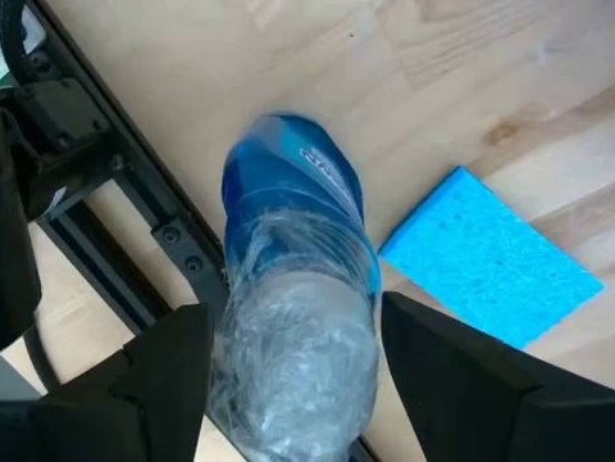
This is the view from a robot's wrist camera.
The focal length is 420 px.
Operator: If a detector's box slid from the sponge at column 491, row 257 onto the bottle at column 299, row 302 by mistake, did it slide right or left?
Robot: left
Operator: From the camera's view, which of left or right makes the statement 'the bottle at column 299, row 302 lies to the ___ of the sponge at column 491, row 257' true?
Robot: left
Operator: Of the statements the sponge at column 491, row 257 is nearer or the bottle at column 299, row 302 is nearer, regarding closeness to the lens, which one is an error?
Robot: the sponge is nearer
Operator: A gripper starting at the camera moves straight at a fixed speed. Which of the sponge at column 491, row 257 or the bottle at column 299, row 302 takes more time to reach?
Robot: the sponge
